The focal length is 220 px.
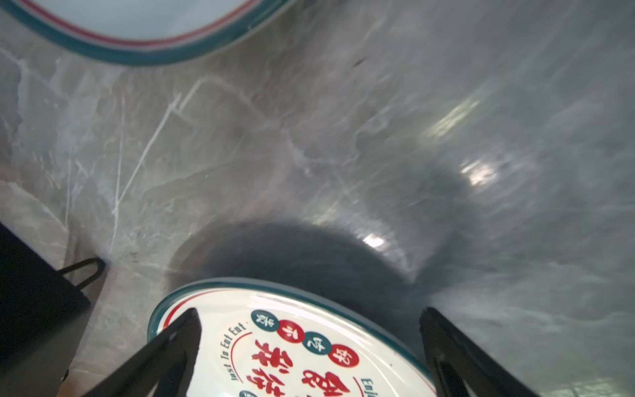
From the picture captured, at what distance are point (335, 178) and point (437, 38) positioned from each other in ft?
0.185

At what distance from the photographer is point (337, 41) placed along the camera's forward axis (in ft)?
0.256

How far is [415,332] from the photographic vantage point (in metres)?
0.119

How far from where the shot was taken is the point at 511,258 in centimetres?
9.1

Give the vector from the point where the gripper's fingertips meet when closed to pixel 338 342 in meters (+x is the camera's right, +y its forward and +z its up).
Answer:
(0.015, 0.031, -0.028)

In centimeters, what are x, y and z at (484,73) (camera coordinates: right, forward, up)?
(5.6, 7.1, 3.6)

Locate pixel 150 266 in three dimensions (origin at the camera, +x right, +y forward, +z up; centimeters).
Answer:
(-11.5, 16.0, -4.8)

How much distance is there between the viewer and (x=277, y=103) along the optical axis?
0.092 metres

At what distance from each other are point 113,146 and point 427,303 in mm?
185

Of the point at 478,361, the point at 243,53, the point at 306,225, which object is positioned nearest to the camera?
the point at 478,361

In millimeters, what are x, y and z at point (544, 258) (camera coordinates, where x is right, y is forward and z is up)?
(92, 87, -24)

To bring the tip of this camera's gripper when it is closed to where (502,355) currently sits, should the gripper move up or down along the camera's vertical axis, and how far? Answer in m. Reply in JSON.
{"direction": "down", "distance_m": 0.024}

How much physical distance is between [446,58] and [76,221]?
241 millimetres

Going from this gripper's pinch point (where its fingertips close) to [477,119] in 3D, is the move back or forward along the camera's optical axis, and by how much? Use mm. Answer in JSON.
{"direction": "back", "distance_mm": 19}

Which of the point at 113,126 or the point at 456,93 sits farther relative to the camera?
the point at 113,126

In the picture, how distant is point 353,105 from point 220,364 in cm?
19.7

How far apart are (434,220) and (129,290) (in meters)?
0.226

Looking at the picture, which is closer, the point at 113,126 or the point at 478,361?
the point at 478,361

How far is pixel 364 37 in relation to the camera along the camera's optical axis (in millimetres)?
76

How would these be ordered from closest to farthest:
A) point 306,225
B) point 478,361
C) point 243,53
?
1. point 478,361
2. point 243,53
3. point 306,225

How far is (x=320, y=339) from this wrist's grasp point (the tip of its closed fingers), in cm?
4.6

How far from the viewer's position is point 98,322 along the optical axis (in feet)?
0.722

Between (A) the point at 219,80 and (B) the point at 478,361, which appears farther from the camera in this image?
(A) the point at 219,80

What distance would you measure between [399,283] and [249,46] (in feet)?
0.389

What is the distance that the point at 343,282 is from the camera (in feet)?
0.390

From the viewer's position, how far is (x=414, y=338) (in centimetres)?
12.1

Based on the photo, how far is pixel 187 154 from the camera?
0.372 ft
